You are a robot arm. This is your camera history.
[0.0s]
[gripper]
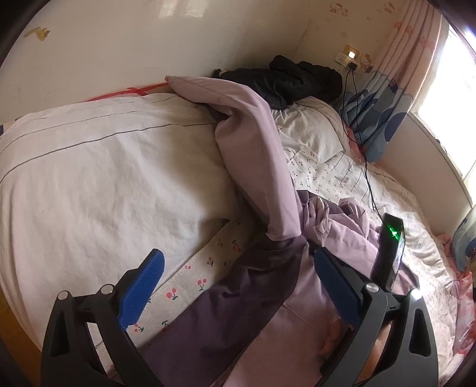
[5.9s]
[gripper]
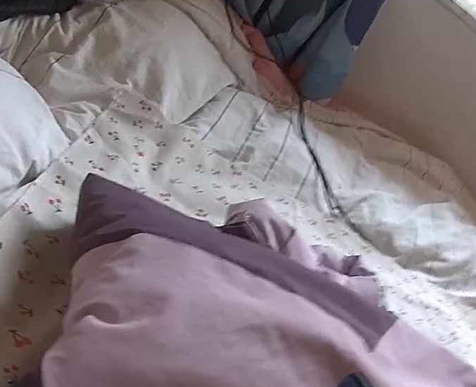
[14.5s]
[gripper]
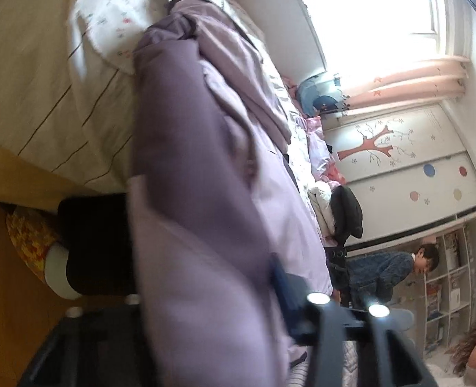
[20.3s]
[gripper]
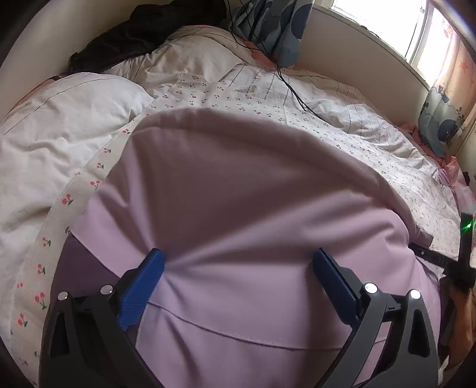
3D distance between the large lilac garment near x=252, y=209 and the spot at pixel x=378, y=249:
11.4 cm
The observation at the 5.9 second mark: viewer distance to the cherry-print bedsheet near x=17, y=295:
26.1 cm
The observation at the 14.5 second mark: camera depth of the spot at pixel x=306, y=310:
7.4 cm
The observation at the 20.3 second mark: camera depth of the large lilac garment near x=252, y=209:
12.6 cm
